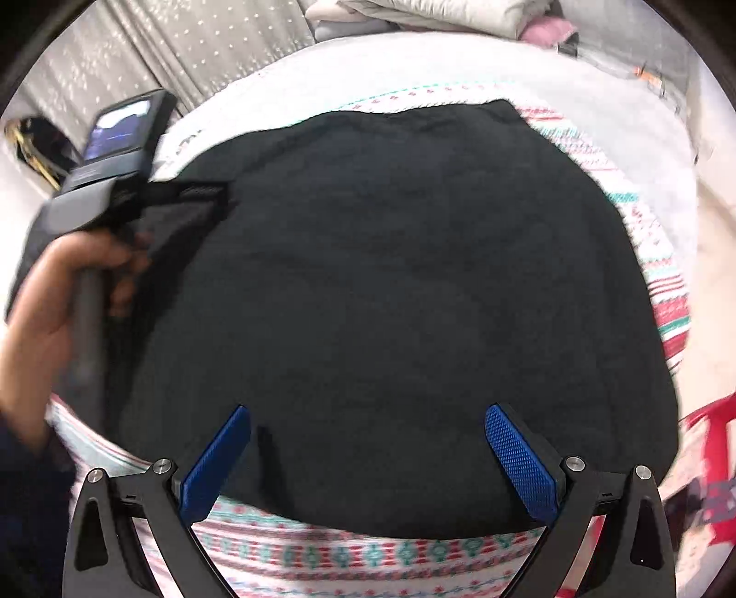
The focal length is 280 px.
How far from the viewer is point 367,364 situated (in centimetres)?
14.6

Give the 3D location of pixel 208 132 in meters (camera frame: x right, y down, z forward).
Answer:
(-0.418, -0.492, 0.515)

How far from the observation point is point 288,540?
0.415 ft

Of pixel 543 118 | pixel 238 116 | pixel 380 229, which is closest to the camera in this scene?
pixel 380 229

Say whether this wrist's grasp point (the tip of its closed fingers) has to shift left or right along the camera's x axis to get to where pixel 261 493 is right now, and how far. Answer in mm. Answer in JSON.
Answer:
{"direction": "left", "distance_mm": 64}

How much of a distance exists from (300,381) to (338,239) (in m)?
0.093

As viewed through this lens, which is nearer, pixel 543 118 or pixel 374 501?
pixel 374 501

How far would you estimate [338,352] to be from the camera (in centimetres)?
15.2

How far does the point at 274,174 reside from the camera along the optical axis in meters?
0.217

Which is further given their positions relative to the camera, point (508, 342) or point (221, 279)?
point (221, 279)

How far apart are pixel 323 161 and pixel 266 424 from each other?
20.8 cm

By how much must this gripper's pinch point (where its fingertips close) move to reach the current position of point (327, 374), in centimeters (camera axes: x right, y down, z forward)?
(-2.4, -0.9, 2.0)

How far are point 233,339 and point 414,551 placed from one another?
0.552 ft

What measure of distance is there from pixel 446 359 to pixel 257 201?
193mm

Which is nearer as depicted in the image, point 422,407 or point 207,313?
point 422,407

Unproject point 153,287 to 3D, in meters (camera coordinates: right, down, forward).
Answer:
(-0.203, -0.032, 0.205)

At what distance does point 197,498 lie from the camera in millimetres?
61

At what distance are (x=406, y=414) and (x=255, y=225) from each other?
0.569 feet

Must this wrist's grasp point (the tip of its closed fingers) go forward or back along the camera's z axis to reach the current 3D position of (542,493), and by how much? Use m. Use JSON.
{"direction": "back", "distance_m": 0.067}

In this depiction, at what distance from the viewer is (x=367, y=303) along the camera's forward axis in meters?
0.160

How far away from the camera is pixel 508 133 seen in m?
0.192

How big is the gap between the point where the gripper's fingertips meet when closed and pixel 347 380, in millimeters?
21

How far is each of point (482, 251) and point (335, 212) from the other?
102 millimetres

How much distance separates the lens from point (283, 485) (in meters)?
0.133

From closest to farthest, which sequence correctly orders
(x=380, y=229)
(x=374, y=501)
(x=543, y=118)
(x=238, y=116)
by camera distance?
(x=374, y=501)
(x=380, y=229)
(x=543, y=118)
(x=238, y=116)

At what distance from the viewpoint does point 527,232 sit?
15.1 cm

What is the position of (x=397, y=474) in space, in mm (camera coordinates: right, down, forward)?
(14, 75, 124)
